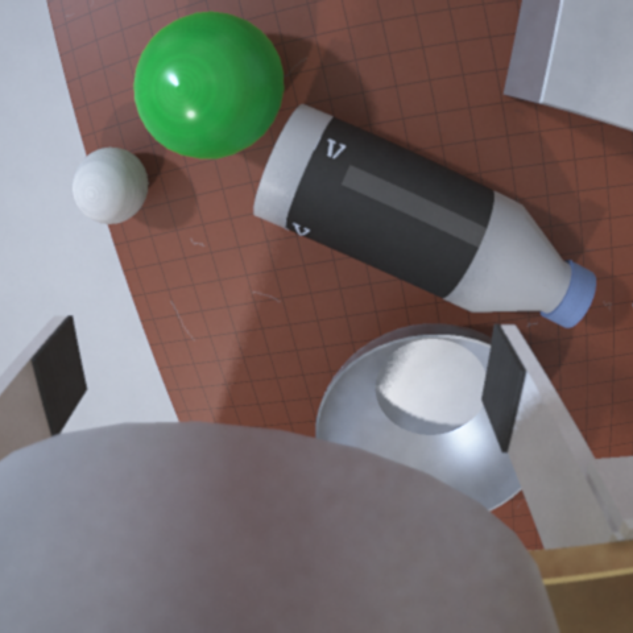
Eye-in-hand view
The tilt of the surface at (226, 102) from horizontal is 35 degrees.
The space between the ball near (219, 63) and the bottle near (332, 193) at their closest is 0.008m.
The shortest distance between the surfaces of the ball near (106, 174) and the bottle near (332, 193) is 0.063m.
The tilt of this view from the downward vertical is 26 degrees.
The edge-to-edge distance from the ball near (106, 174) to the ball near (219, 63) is 0.027m.
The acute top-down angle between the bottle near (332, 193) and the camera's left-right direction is 22 degrees.
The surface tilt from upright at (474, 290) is 65 degrees.
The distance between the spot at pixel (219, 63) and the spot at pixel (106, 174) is 0.088m.
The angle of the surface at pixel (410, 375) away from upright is 90 degrees.
